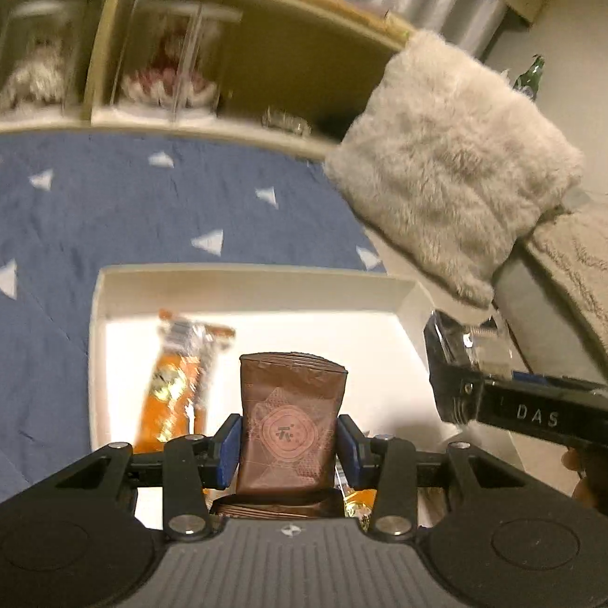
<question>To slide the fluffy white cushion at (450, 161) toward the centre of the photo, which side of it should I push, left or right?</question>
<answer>right</answer>
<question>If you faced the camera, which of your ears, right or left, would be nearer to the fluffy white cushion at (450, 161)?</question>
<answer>left</answer>
